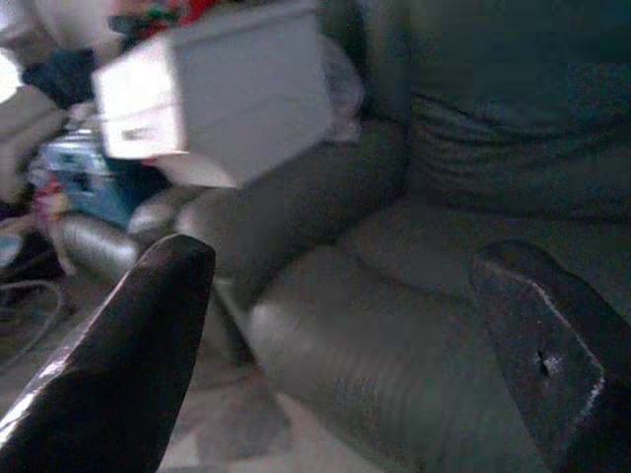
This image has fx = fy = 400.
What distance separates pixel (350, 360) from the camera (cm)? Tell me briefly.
Looking through the camera, pixel (350, 360) is about 54.5 centimeters away.
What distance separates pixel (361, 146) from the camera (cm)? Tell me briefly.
Looking through the camera, pixel (361, 146) is about 89.3 centimeters away.
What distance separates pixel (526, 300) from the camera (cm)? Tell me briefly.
Looking through the camera, pixel (526, 300) is about 7.6 centimeters away.
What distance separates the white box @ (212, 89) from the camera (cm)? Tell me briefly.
Looking through the camera, the white box @ (212, 89) is about 69.7 centimeters away.
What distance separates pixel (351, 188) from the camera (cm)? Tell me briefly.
Looking through the camera, pixel (351, 188) is about 83.8 centimeters away.
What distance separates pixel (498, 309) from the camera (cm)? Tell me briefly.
Looking through the camera, pixel (498, 309) is about 8.7 centimeters away.
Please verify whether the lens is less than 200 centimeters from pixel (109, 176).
Yep
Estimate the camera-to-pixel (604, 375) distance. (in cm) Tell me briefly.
The depth of pixel (604, 375) is 5.7 centimeters.
